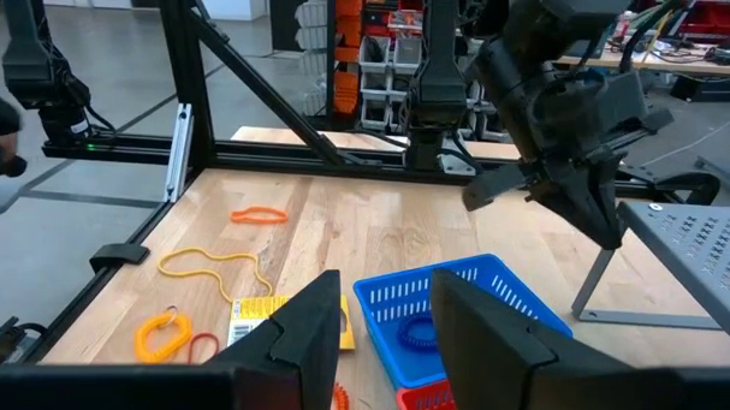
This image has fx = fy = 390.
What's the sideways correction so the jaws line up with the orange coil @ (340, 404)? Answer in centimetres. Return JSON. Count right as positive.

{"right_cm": -1.6}

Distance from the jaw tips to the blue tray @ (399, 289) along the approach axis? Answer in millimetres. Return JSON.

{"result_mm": 231}

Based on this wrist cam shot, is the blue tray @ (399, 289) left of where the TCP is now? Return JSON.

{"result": false}

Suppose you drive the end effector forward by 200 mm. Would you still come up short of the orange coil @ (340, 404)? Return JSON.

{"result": false}

